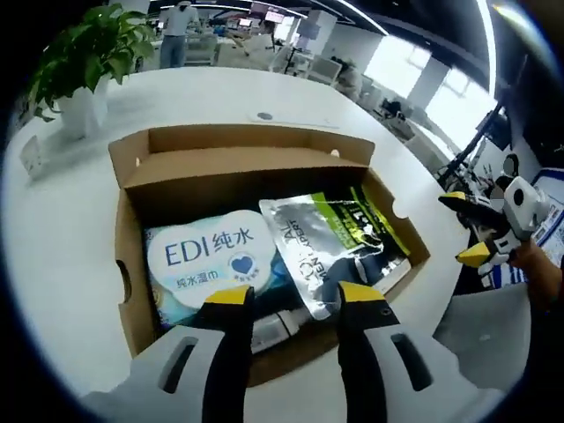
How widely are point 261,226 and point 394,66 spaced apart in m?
5.71

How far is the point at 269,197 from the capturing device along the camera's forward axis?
196mm

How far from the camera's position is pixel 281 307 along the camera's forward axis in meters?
0.16

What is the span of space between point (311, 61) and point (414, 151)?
2086mm

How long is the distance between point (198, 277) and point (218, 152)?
0.591 feet

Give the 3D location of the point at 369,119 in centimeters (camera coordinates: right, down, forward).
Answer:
(38.8, -41.3, 78.6)

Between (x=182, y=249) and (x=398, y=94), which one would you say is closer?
(x=182, y=249)

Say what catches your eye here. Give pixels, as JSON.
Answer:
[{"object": "brown shoe box", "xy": [131, 291]}, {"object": "potted plant", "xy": [83, 52]}]

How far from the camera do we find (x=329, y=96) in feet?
2.64

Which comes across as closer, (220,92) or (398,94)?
(220,92)

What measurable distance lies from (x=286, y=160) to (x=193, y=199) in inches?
4.63

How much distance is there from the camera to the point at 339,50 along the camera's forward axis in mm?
4263

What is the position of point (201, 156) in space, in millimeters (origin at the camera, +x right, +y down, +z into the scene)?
(-114, -61, 215)

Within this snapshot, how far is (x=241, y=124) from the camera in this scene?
27.9cm

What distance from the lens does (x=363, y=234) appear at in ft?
0.64

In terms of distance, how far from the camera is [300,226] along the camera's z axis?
0.17 m

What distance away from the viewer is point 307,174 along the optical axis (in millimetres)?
200

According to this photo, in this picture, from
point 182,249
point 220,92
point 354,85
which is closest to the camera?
point 182,249
